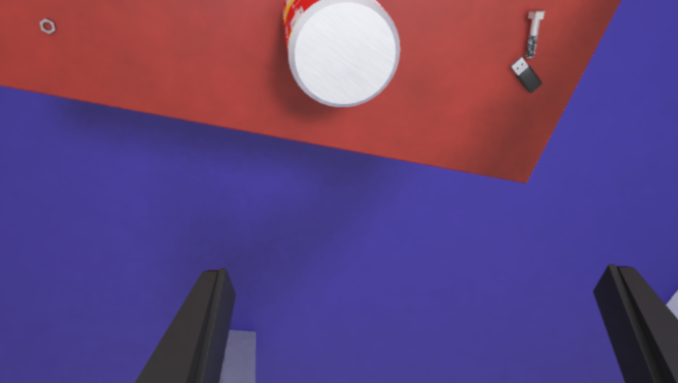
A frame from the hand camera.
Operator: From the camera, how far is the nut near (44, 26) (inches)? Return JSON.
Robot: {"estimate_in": 16}
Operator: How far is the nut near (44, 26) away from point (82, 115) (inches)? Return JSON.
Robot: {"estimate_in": 31}
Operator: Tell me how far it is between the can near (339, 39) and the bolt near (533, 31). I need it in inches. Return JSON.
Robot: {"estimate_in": 8}
